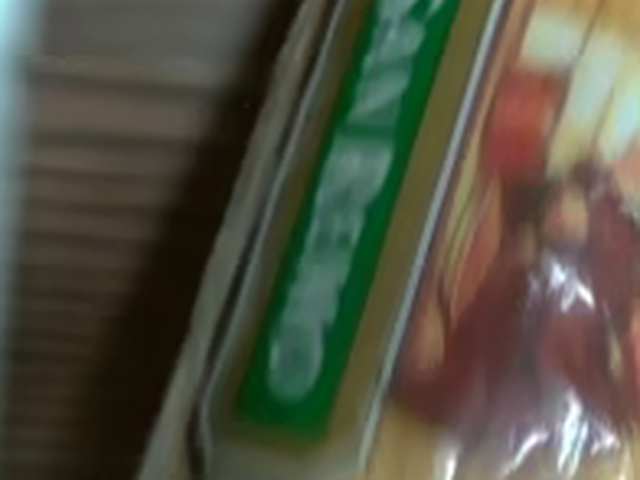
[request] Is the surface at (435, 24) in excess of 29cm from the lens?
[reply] No.
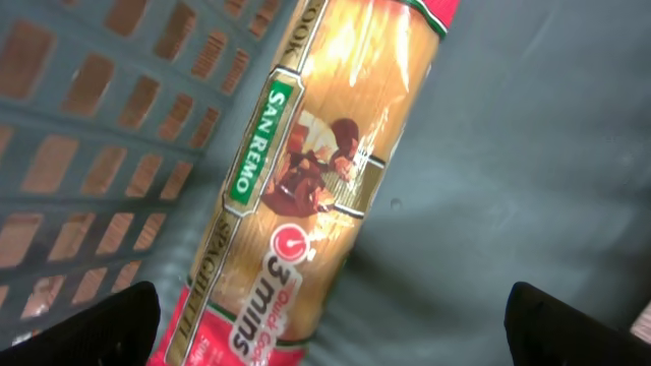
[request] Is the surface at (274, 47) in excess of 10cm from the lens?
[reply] Yes.
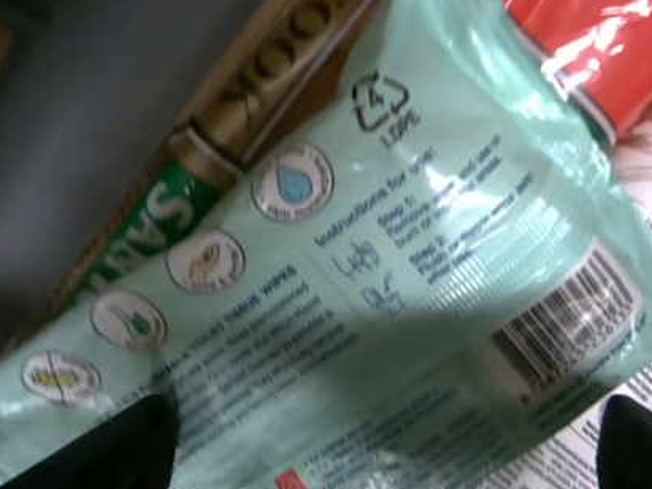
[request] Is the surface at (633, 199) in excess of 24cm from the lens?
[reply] No.
